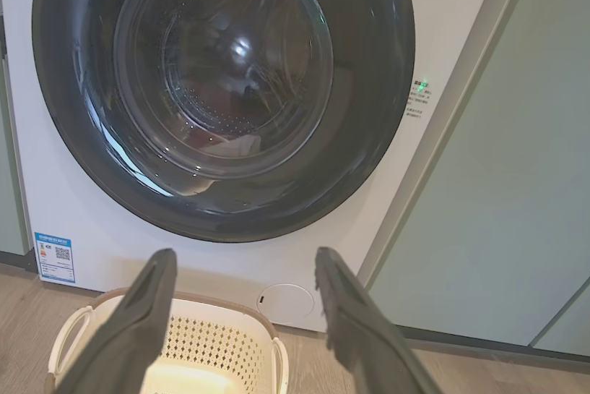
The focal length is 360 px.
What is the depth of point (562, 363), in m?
0.861
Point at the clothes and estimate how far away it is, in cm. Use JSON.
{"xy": [230, 144], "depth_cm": 55.5}
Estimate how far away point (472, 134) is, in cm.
51.9
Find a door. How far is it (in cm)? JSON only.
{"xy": [366, 110], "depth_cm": 47.7}
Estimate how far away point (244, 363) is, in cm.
61.9
